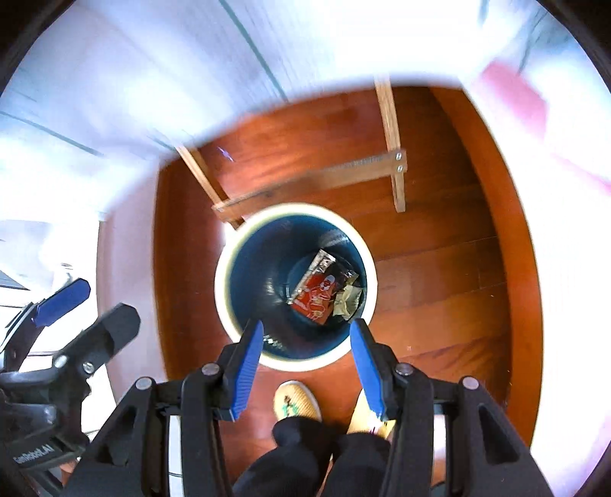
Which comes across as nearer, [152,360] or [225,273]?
[225,273]

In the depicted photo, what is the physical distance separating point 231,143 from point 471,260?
0.793 m

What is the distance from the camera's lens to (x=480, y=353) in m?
0.427

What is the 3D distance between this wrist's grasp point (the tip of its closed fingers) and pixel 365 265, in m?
0.190

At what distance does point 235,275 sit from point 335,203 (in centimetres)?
31.3

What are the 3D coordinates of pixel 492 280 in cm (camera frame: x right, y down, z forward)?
(45.4, 4.2, 43.8)

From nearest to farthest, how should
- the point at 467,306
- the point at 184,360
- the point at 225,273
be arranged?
the point at 225,273, the point at 467,306, the point at 184,360

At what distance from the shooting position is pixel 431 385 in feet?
0.214

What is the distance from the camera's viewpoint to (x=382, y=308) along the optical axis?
50.5 centimetres

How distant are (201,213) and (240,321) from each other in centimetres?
47.4

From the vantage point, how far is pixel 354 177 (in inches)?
16.44

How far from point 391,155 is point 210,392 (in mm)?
441

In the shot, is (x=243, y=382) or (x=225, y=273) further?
(x=225, y=273)

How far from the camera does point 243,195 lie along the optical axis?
0.450 m

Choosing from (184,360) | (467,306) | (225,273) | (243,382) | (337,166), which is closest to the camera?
(243,382)

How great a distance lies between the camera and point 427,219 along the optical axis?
0.498 metres

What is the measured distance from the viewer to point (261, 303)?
44.9 centimetres

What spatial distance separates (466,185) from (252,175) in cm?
60.2

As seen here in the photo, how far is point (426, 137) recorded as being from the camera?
1.689ft

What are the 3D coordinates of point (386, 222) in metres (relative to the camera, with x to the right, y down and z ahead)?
(0.188, -0.096, 0.524)

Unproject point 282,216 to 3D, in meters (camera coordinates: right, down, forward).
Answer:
(-0.037, -0.069, 0.346)

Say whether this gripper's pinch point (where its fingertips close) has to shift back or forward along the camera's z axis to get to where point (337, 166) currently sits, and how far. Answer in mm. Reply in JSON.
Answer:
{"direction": "forward", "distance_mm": 272}

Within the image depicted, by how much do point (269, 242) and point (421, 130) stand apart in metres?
0.523

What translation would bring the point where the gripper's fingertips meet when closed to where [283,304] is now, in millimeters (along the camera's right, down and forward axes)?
(-53, 56, 385)

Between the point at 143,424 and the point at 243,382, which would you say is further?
the point at 243,382

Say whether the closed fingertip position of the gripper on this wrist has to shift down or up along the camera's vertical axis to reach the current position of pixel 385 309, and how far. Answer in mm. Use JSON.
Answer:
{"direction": "down", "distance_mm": 70}

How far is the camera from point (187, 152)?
1.193 feet
